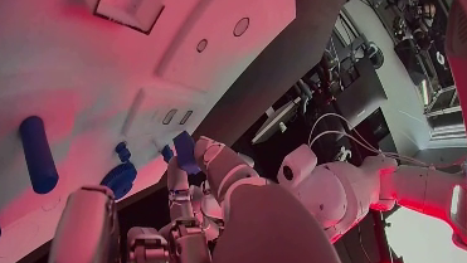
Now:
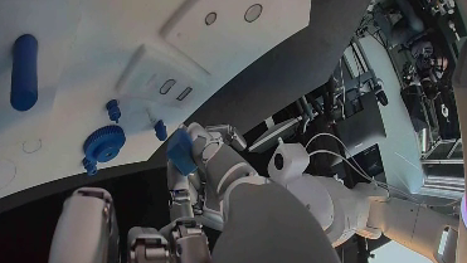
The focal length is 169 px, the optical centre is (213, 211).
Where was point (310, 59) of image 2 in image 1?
[300, 47]
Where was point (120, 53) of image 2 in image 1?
[121, 102]
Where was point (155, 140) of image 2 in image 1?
[163, 163]
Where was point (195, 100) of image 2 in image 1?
[196, 119]
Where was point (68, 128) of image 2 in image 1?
[83, 179]
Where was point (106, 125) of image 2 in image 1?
[117, 165]
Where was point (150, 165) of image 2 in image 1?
[160, 185]
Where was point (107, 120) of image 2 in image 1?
[118, 161]
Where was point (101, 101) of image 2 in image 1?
[110, 147]
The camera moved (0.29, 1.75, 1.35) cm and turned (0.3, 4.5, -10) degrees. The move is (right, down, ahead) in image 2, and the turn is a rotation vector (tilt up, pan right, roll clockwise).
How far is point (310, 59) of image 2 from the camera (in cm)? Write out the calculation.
In image 1: (300, 47)
Lens distortion: too large to triangulate
Estimated depth ≈ 28.9 cm
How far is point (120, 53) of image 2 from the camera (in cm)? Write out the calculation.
In image 1: (121, 102)
Lens distortion: too large to triangulate
Estimated depth ≈ 11.1 cm
